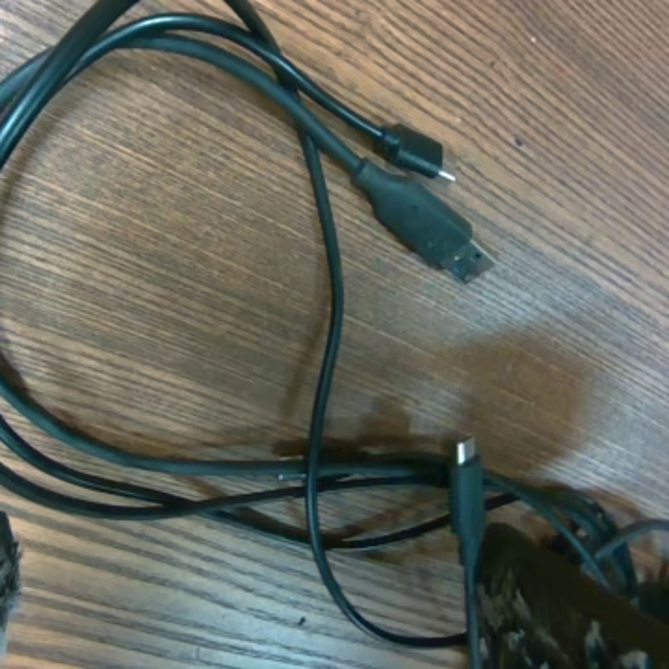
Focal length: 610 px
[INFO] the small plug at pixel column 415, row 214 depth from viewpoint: 16.9 cm
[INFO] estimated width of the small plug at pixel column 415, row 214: 1.5 cm
